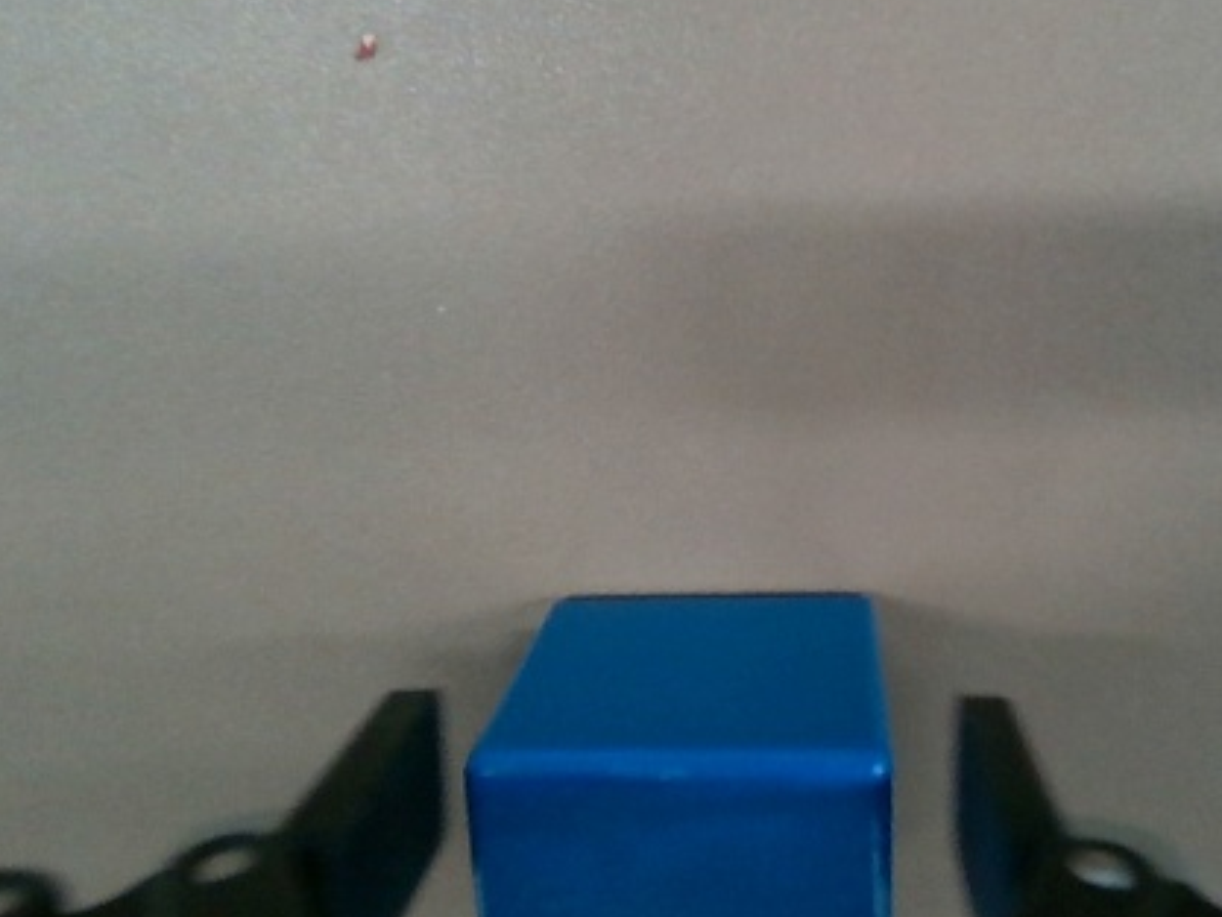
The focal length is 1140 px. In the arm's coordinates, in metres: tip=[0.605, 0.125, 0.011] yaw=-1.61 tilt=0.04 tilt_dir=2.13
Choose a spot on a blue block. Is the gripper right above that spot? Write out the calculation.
Blue block: pixel (684, 810)
Spot straight below the gripper: (709, 745)
Offset right in the picture ~ 0.000 m
Offset up in the picture ~ 0.007 m, after correcting for the viewing angle (in raw pixels, the point is below the landing spot)
Picture right, in the arm's axes = (cos(yaw), sin(yaw)) = (cos(-1.61), sin(-1.61)) = (-0.039, -0.999)
Picture up, in the arm's axes = (-sin(yaw), cos(yaw)) = (0.999, -0.039)
Move = offset right * picture right + offset up * picture up = 0.000 * (-0.039, -0.999) + 0.007 * (0.999, -0.039) = (0.007, 0.000) m
New position = tip + move = (0.605, 0.125) + (0.007, 0.000) = (0.612, 0.125) m
Length of the move = sqrt(0.007**2 + 0.000**2) = 0.007 m
Lined up (within 0.02 m)? 0.007 < 0.02, so yes
